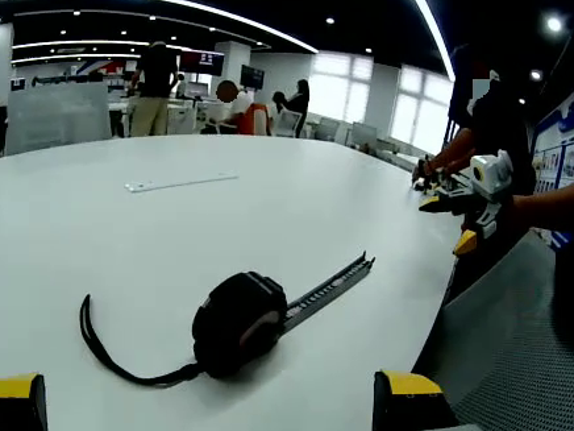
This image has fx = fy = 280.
<question>how far away is the spot at pixel (x=77, y=194) from the camera in this shot
1) 45.9 centimetres
2) 94.3 centimetres
3) 22.4 centimetres
4) 193.4 centimetres</question>
<answer>1</answer>
<question>Between the spot at pixel (x=288, y=73) and the spot at pixel (x=77, y=194), what's the distance?
1) 418.8 centimetres
2) 742.3 centimetres</question>
<answer>2</answer>
<question>Does the spot at pixel (x=449, y=310) lie farther from the camera than the spot at pixel (x=288, y=73)?
1) Yes
2) No</question>
<answer>2</answer>
<question>How far do you reckon the spot at pixel (x=229, y=13) is from the spot at pixel (x=142, y=332)?
1) 2361.8 centimetres
2) 580.3 centimetres
3) 1170.7 centimetres
4) 4764.5 centimetres</question>
<answer>2</answer>
